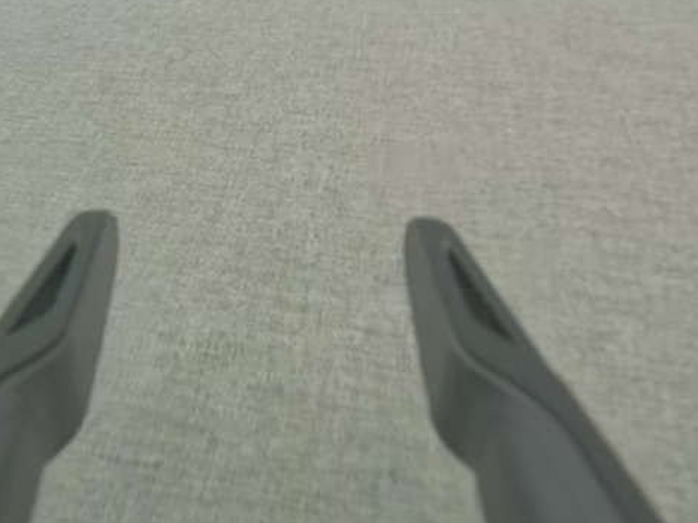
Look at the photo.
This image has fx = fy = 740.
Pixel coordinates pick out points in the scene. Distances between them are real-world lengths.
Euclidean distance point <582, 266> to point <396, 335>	0.046 m
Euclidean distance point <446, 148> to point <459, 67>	0.041 m
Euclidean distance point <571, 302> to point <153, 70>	0.144 m
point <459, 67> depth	0.225 m
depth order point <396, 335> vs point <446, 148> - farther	Point <446, 148>
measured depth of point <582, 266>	0.169 m
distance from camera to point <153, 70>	0.226 m
